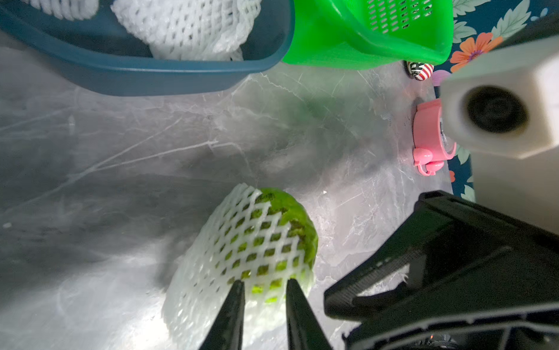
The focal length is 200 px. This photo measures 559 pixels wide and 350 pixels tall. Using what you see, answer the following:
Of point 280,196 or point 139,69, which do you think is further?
point 280,196

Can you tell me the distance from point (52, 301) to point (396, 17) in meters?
0.448

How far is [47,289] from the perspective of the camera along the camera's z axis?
0.107 metres

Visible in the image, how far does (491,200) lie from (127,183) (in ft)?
0.704

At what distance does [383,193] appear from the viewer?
0.343 m

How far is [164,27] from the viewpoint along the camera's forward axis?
0.130m

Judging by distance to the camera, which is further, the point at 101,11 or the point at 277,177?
the point at 277,177

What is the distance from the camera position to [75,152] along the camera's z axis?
0.388ft

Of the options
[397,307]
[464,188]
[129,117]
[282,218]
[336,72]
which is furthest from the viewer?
[464,188]

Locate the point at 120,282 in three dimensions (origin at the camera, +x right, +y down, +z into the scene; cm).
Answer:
(-10.7, 6.8, 12.7)

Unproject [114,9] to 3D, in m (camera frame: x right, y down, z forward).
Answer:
(-0.101, -0.095, 0.117)

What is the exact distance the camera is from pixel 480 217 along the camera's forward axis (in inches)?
4.02

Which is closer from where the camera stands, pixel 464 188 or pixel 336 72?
pixel 336 72

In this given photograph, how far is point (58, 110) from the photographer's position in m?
0.114

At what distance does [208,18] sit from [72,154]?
5.02 inches

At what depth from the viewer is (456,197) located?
115 mm

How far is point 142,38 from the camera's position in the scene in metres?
0.127

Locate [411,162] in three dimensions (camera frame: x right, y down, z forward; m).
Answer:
(0.266, -0.022, 0.417)

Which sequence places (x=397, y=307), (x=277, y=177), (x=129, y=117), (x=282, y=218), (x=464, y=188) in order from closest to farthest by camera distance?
(x=397, y=307) → (x=282, y=218) → (x=129, y=117) → (x=277, y=177) → (x=464, y=188)

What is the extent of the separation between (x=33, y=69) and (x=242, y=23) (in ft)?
0.427

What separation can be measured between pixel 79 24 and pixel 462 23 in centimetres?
73.4

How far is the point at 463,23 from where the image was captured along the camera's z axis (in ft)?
1.669

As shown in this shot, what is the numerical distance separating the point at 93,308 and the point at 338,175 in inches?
10.24
